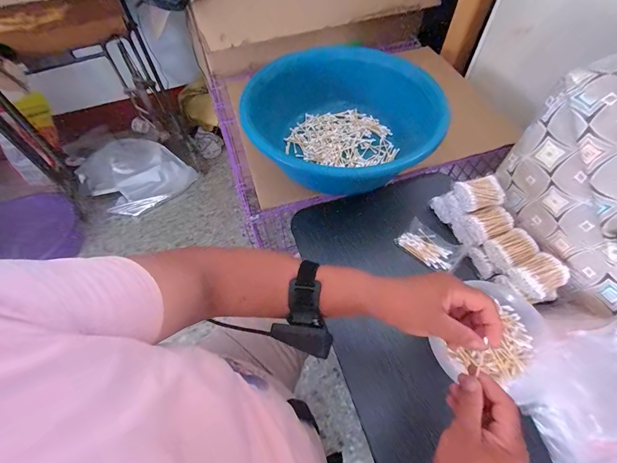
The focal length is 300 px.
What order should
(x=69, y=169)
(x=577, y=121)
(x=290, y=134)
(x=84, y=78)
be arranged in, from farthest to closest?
(x=69, y=169) → (x=84, y=78) → (x=290, y=134) → (x=577, y=121)

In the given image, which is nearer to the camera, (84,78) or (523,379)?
(523,379)

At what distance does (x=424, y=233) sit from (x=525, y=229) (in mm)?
168

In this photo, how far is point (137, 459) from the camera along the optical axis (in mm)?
171

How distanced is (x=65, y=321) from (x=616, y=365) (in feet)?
2.08

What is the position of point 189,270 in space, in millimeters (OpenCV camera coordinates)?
(-129, 42, 323)

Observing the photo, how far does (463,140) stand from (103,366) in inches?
41.77

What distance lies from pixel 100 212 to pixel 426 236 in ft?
4.00

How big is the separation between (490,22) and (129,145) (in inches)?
52.75

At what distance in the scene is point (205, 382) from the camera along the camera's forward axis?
25.4cm

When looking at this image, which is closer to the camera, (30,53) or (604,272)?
(604,272)

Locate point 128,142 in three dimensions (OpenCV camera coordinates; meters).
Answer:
(-0.785, -0.388, 1.292)

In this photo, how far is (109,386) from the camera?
0.19 meters

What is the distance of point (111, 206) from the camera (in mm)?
1195

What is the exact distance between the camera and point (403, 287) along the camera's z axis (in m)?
0.33

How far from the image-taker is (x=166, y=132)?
127.4cm

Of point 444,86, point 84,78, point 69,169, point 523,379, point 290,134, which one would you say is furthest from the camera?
point 69,169

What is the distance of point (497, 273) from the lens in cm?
51.9

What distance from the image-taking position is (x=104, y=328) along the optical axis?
0.21 m

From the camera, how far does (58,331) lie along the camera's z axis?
18.2cm

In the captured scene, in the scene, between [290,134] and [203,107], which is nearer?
[290,134]

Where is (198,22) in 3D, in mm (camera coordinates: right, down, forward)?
(-277, -526, 749)

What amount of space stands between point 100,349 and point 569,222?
603mm
